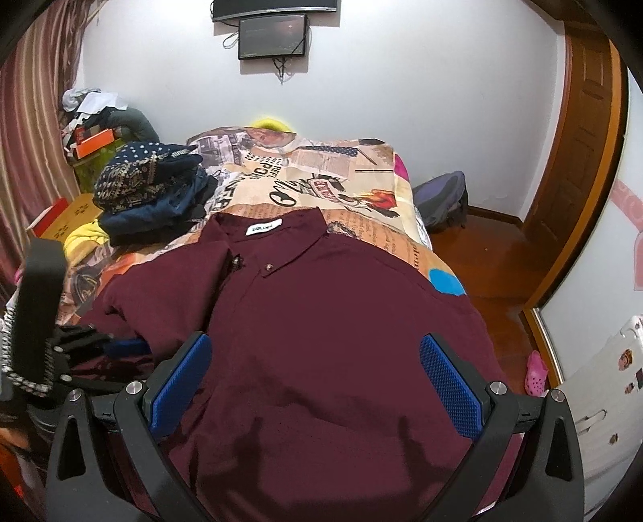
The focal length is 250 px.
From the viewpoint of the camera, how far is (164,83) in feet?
3.573

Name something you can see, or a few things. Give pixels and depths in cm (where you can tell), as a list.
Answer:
- pink clog [537, 372]
- backpack [442, 201]: 129.7 cm
- maroon button-up shirt [330, 321]: 23.0 cm
- cardboard box [68, 217]
- printed bedspread [322, 177]: 69.1 cm
- wooden door [583, 161]

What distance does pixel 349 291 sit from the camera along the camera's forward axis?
26.4 cm

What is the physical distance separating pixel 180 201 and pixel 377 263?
0.387m

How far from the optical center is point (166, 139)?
1387 mm

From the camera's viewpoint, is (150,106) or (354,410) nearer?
(354,410)

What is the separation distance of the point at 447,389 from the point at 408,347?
13.7 centimetres

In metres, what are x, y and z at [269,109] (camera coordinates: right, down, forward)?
(-0.279, -0.964, 1.294)

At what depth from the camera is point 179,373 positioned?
0.249 ft

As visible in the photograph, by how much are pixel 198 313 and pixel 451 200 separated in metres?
1.469

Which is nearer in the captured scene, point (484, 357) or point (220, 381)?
point (220, 381)

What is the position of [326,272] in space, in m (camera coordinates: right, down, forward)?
(0.015, 0.008, 0.291)

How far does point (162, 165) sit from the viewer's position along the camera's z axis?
36.2cm

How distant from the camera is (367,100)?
4.014 ft

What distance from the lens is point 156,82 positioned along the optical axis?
107.1 centimetres

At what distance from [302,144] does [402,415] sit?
80.2 centimetres

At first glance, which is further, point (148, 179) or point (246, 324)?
point (148, 179)

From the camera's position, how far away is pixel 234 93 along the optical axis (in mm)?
1210
